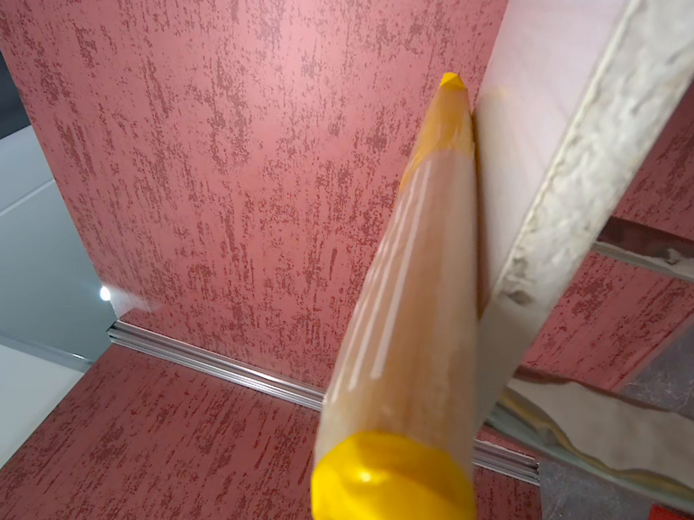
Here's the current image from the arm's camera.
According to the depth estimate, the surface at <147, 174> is 59.3 cm from the camera.
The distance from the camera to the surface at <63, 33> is 49.6 cm.
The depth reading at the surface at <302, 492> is 70.7 cm.
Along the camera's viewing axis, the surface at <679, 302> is 47.6 cm out.
